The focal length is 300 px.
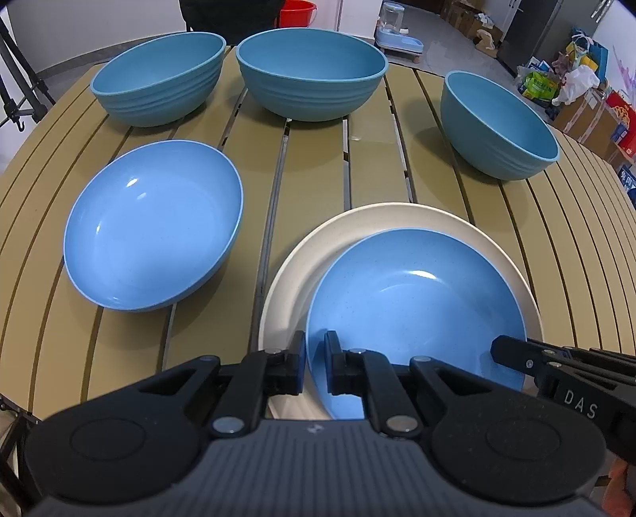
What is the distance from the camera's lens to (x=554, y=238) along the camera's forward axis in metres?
0.258

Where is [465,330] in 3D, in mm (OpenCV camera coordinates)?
(98, 43, 178)

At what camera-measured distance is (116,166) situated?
19.2cm

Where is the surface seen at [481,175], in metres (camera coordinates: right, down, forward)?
(0.178, -0.099, 0.280)

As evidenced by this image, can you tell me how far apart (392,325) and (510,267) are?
0.106 m

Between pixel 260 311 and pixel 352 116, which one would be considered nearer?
pixel 260 311

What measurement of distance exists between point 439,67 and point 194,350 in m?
2.095

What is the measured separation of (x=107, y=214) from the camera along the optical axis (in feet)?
0.630

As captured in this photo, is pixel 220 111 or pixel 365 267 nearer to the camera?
pixel 365 267

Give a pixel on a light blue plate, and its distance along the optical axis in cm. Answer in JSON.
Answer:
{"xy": [417, 302], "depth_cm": 18.5}

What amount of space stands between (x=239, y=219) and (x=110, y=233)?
114 mm

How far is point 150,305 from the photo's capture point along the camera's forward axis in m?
0.144

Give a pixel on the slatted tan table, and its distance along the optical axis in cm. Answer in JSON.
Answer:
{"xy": [310, 175], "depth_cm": 24.5}

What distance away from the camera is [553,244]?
9.98 inches

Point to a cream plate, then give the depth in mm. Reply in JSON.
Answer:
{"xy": [290, 286], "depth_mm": 171}

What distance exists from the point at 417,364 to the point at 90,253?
0.733 feet

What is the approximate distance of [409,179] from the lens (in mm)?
264

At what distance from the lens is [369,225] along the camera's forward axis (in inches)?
7.89

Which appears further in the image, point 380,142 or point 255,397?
point 380,142

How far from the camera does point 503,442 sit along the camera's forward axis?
0.045 m
